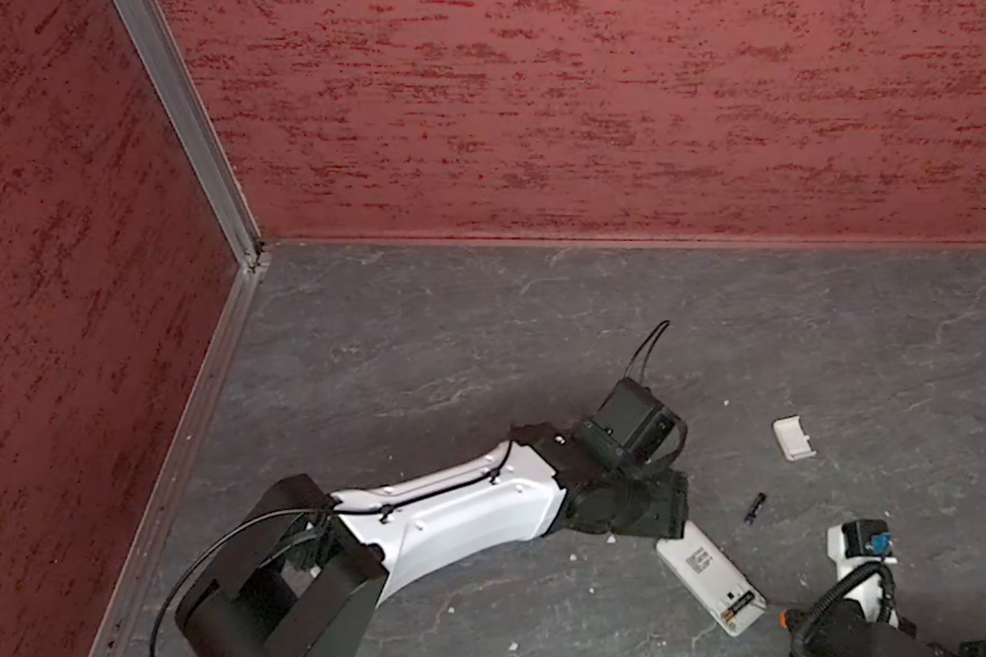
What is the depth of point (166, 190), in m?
1.056
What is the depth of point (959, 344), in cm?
113.1
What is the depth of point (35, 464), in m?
0.807
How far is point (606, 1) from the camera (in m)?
0.959
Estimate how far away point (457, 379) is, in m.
1.083
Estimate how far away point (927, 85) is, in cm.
105.6
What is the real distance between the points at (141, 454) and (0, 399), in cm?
25.8
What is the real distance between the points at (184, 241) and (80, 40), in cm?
30.0
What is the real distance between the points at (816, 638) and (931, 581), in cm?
39.2
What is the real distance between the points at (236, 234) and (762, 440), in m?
0.829
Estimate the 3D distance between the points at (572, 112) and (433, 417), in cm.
43.9
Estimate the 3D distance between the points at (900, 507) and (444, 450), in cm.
55.5
